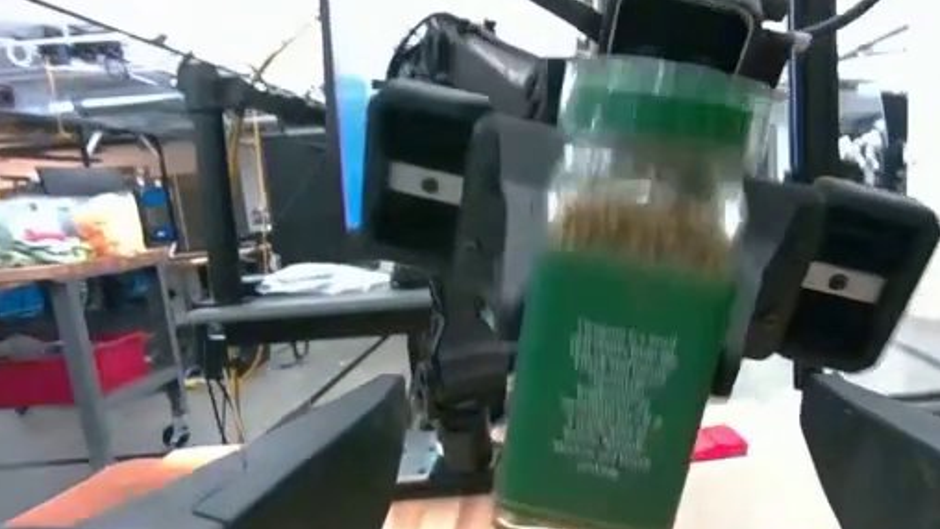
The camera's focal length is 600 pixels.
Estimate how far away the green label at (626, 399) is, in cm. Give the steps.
Real size ≈ 3.9 cm
Edges: (517, 377), (700, 415)
Size in pixels = √((700 − 517)² + (415 − 377)²) = 187 px
Depth = focal length × real size / size in pixels = 600 × 3.9 / 187 = 12.5 cm
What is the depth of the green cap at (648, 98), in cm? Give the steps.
Real size ≈ 4.2 cm
Edges: (567, 93), (768, 107)
Size in pixels = √((768 − 567)² + (107 − 93)²) = 201 px
Depth = focal length × real size / size in pixels = 600 × 4.2 / 201 = 12.5 cm
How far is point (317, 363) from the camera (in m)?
4.41
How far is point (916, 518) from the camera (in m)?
0.08
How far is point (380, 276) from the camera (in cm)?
115.2
